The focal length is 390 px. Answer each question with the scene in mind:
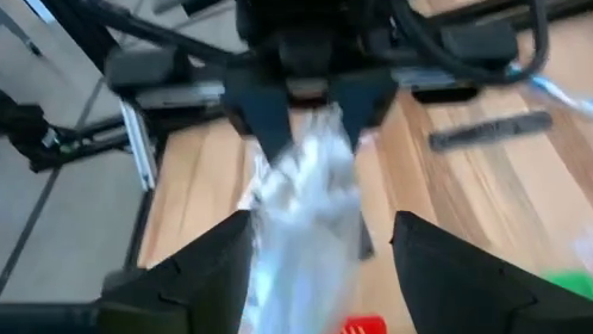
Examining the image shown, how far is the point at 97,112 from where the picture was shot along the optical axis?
246.7 centimetres

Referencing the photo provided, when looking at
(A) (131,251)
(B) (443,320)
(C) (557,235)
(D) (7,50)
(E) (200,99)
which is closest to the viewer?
(B) (443,320)

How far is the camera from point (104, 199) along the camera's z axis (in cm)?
190.3

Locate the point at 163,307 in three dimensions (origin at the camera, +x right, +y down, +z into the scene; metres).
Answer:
(-0.020, 0.021, 0.057)

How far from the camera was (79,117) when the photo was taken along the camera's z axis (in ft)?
8.21

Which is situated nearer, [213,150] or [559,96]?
[559,96]

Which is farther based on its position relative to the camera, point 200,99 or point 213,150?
point 213,150

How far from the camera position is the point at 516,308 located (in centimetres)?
5.9

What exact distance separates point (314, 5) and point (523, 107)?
1.253ft

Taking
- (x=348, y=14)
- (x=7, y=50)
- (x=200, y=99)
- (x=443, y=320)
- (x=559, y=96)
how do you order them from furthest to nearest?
(x=7, y=50) → (x=559, y=96) → (x=200, y=99) → (x=348, y=14) → (x=443, y=320)

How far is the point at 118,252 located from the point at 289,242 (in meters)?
1.75

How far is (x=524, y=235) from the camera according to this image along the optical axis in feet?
1.18

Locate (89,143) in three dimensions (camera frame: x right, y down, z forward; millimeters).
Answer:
(-368, -42, 676)

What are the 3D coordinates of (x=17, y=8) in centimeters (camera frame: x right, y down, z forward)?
(-276.6, -156.3, 368.9)

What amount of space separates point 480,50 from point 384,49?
0.04m

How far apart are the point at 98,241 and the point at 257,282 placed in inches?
73.43

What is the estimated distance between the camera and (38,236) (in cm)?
188.9

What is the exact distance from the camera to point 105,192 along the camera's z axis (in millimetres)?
1937

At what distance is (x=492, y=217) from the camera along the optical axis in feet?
1.24

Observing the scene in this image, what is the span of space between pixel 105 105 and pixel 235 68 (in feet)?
8.65

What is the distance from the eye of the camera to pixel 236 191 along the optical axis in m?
0.51

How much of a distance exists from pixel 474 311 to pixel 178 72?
15.7cm
